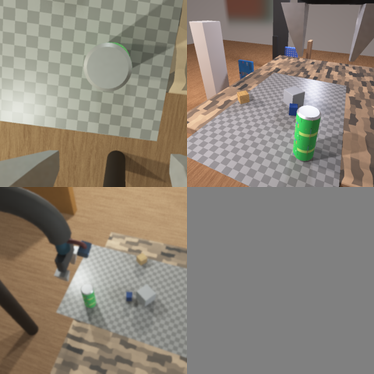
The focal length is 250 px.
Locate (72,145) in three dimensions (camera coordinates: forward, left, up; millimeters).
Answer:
(1218, 99, -249)

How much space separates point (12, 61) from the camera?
422mm

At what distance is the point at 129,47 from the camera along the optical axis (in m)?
0.395

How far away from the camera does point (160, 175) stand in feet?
3.934

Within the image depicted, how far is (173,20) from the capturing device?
379 mm

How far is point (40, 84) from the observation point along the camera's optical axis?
42.4 centimetres

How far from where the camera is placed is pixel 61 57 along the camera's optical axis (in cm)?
41.1

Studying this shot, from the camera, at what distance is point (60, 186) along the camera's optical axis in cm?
127.2

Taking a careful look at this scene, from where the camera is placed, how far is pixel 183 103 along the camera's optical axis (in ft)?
3.653

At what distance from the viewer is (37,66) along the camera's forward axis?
419mm
